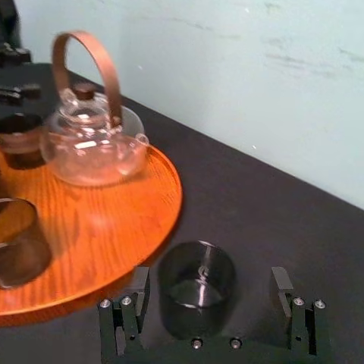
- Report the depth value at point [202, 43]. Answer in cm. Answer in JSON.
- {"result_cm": 48.5}
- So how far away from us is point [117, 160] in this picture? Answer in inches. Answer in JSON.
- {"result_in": 15.3}
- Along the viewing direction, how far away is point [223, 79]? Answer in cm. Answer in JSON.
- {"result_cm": 48.3}
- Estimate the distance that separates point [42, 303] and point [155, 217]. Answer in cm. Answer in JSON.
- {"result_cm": 14.7}
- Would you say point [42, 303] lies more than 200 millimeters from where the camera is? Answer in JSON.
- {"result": true}
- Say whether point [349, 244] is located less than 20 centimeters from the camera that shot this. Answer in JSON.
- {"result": false}
